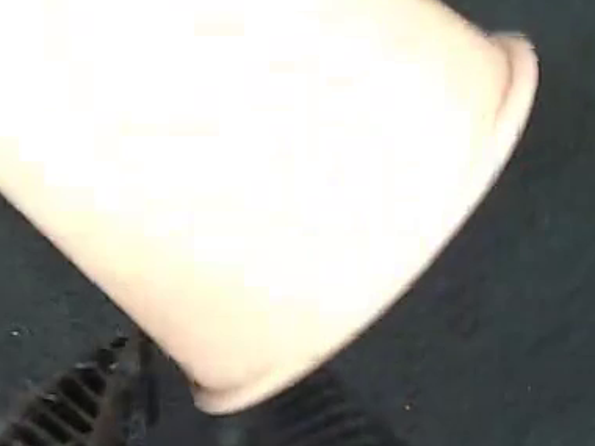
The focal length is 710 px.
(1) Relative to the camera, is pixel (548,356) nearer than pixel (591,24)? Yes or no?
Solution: no
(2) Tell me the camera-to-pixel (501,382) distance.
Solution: That's 197 mm.
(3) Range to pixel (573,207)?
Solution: Pixel (573,207) sits about 181 mm away.
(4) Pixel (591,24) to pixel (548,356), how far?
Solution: It's about 84 mm.
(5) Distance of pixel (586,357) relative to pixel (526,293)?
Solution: My estimate is 28 mm.
